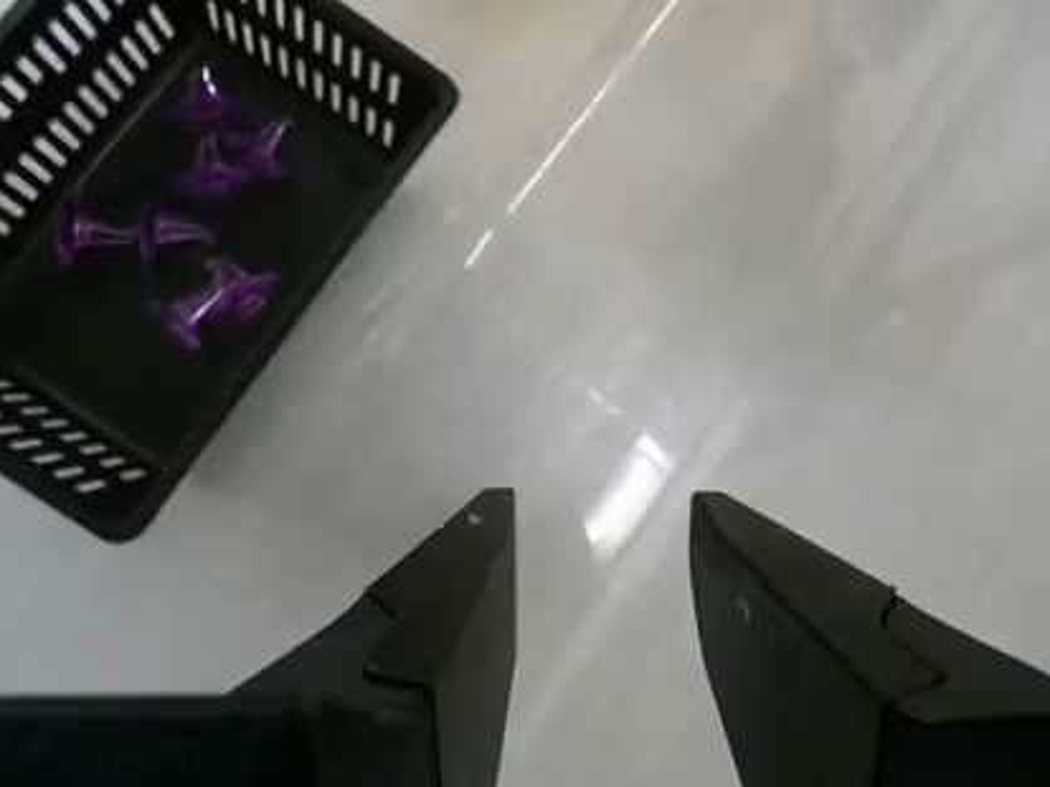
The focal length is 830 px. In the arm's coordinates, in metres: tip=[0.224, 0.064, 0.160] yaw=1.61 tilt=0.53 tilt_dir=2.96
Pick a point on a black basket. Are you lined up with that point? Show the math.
Black basket: at (95, 250)
Where the gripper would land: (498, 527)
Offset right in the picture ≈ -0.132 m
Offset up in the picture ≈ 0.087 m
Picture right, in the arm's axes = (cos(yaw), sin(yaw)) = (cos(1.61), sin(1.61)) = (-0.039, 0.999)
Picture up, in the arm's axes = (-sin(yaw), cos(yaw)) = (-0.999, -0.039)
Move = offset right * picture right + offset up * picture up = -0.132 * (-0.039, 0.999) + 0.087 * (-0.999, -0.039) = (-0.082, -0.135) m
Goal = tip + move = (0.224, 0.064) + (-0.082, -0.135) = (0.142, -0.071) m
Length of the move = sqrt((-0.082)^2 + (-0.135)^2) = 0.158 m
Lined up (within 0.02 m)? 0.158 >= 0.02, so no
